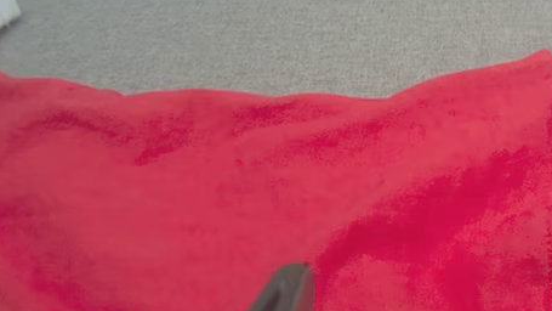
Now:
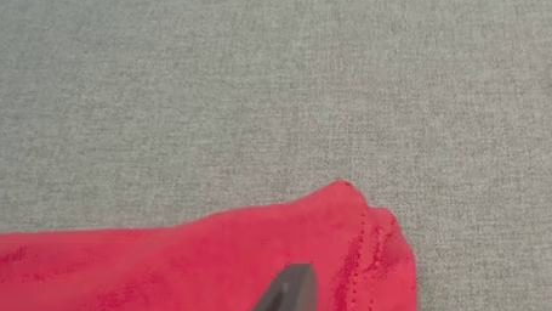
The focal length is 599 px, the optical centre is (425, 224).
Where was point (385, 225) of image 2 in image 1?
out of view
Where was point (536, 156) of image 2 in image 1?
out of view
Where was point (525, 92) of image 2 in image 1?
out of view
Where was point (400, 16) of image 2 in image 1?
out of view
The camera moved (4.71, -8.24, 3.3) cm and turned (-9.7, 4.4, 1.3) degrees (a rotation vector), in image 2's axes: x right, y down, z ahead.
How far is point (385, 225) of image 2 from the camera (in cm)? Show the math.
In image 1: out of view, so can't triangulate
Depth by eye ≈ 17.0 cm
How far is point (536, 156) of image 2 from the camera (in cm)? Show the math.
In image 1: out of view, so can't triangulate
Depth by eye ≈ 19.4 cm
